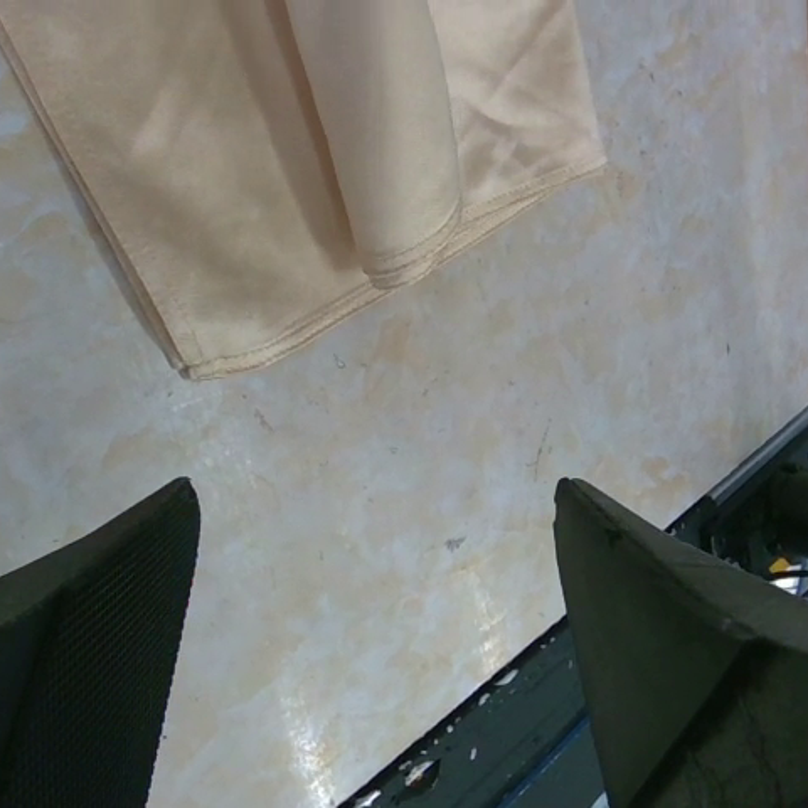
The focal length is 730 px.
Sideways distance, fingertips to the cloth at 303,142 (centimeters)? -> 2.6 cm to the left.
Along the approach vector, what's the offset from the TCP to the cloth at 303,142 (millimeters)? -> About 156 mm.
